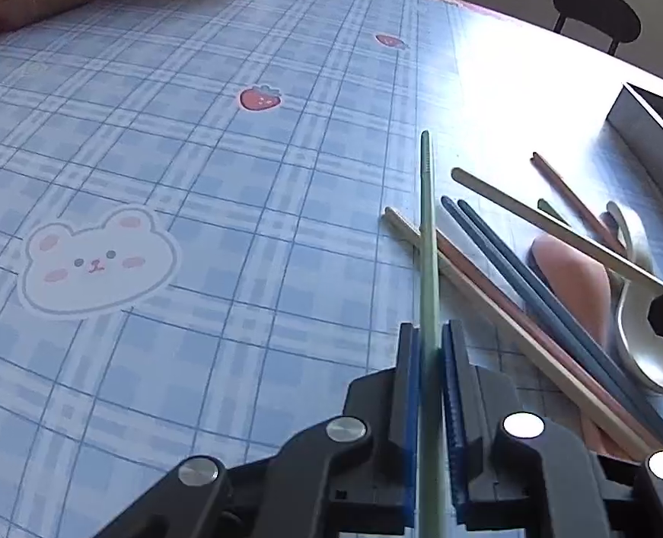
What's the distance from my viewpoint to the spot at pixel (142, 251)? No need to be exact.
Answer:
17 cm
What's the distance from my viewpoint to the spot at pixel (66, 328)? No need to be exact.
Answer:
15 cm
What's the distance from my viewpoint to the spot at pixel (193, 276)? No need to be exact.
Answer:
17 cm
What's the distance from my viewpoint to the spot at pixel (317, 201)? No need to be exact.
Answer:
21 cm
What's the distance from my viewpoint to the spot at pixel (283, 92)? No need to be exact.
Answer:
27 cm
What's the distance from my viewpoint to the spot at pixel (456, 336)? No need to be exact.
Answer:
11 cm
